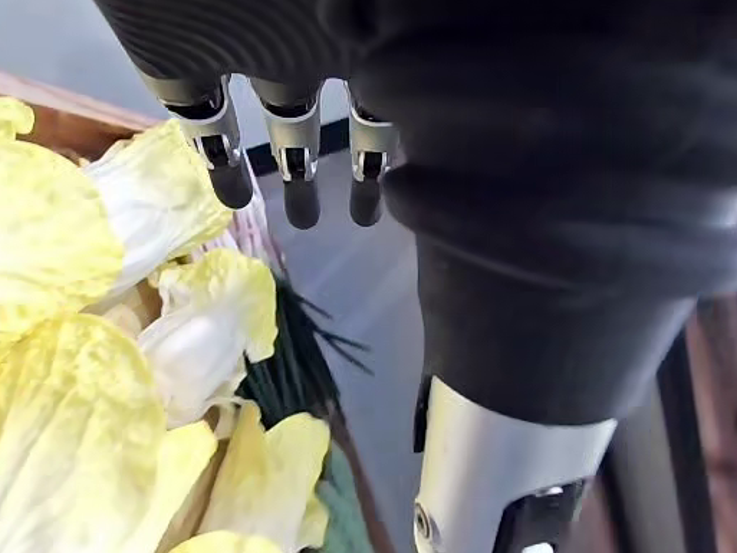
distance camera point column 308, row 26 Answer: Approx. 6.8 centimeters.
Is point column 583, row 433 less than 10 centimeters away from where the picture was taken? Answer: Yes.
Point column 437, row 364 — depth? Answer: Approx. 7.6 centimeters.
